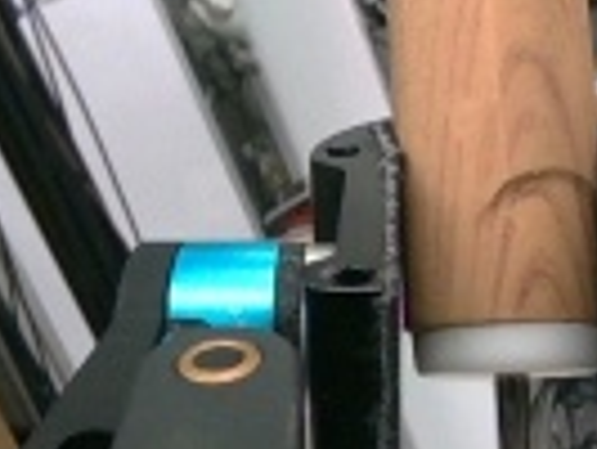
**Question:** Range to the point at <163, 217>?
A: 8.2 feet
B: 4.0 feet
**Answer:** A

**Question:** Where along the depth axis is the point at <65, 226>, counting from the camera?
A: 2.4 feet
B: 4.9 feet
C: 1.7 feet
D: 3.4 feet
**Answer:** B

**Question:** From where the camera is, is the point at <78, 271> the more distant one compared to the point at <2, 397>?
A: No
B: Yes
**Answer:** A

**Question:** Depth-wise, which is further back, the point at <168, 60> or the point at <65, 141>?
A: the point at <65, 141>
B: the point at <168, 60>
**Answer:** B

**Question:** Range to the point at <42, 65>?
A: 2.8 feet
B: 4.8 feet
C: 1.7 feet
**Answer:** B

